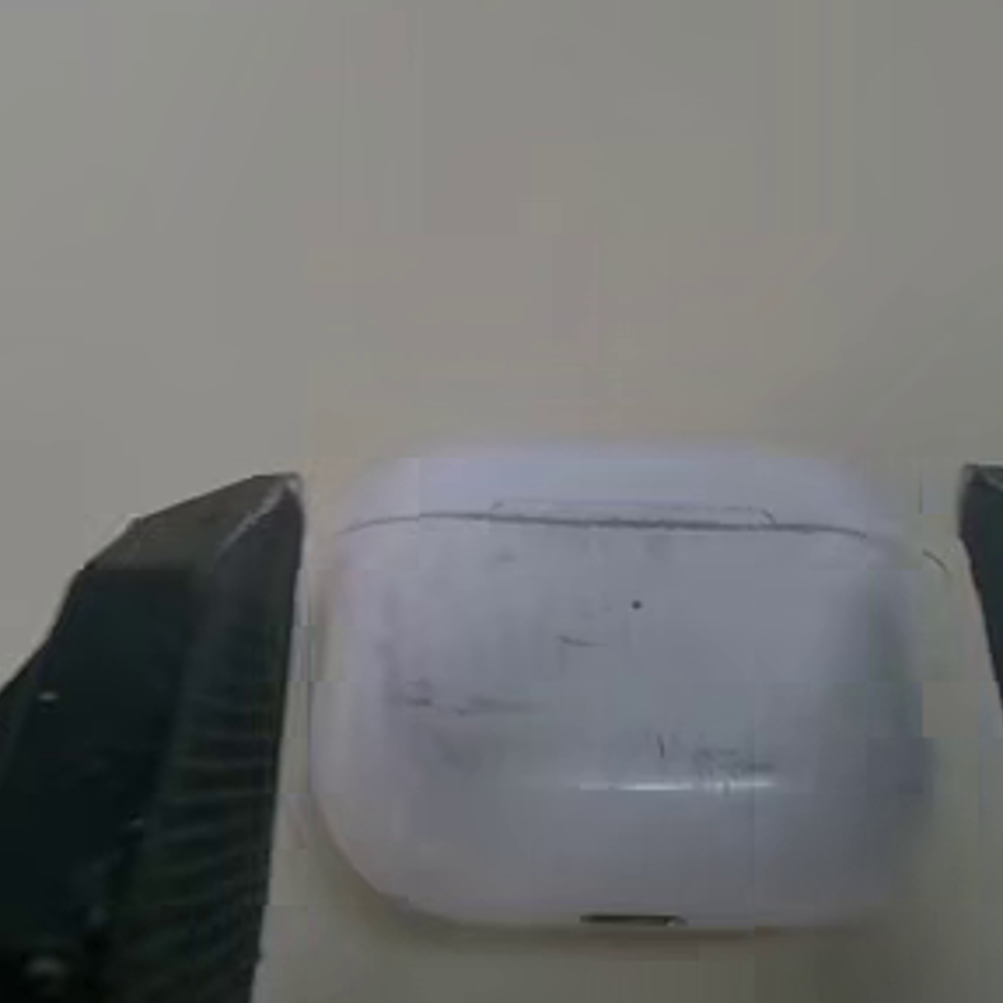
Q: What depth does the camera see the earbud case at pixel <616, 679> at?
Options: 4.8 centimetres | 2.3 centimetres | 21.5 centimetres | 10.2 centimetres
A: 10.2 centimetres
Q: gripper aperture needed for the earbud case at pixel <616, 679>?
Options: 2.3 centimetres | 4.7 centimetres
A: 4.7 centimetres
